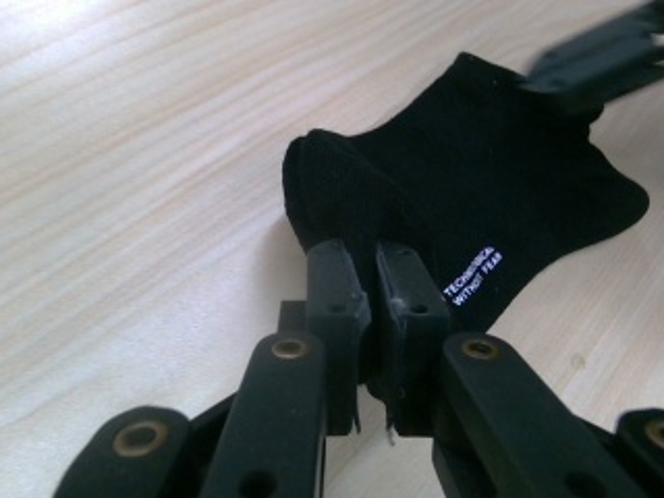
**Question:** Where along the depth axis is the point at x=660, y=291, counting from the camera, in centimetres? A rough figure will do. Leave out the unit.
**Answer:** 19

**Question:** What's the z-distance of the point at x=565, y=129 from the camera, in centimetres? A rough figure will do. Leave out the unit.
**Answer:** 20

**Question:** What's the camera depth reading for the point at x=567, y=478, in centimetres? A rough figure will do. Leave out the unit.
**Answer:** 5

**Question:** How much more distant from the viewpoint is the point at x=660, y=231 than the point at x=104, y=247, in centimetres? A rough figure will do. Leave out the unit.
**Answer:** 7

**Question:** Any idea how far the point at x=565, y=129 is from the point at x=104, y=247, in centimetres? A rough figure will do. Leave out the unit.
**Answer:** 19

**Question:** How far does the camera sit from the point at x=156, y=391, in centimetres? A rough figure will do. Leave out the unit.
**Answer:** 13

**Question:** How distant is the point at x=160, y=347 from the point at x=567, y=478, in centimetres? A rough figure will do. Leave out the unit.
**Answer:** 12

